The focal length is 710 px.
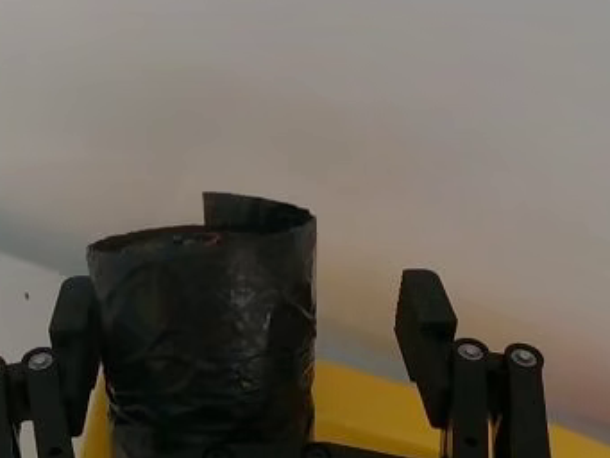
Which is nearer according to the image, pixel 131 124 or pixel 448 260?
pixel 131 124

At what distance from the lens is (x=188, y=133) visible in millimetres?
198

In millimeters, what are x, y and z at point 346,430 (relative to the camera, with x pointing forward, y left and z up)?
(190, -10, -53)

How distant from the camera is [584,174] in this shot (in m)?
0.186

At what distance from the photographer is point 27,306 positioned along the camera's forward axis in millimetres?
249

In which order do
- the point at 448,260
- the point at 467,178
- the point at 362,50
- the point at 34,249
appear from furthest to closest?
1. the point at 34,249
2. the point at 448,260
3. the point at 467,178
4. the point at 362,50

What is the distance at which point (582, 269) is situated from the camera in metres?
0.220

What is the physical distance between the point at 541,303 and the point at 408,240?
51 mm

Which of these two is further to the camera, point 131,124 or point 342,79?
point 131,124

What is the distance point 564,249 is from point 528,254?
10 mm

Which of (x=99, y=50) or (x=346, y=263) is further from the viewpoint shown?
(x=346, y=263)

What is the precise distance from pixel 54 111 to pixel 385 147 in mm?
96

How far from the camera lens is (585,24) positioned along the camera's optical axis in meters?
0.151

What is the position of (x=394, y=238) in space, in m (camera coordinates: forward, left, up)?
(0.224, -0.027, -0.003)

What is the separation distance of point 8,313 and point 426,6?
18.0cm

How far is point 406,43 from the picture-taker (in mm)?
162

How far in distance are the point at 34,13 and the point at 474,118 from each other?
11.3cm

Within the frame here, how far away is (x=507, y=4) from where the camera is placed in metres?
0.150

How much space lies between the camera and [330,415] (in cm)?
18.9

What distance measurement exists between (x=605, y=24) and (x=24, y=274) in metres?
0.205

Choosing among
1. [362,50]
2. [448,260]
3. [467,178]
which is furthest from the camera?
[448,260]

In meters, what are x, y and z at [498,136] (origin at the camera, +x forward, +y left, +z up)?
(0.180, -0.047, 0.023)

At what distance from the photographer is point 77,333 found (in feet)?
0.499
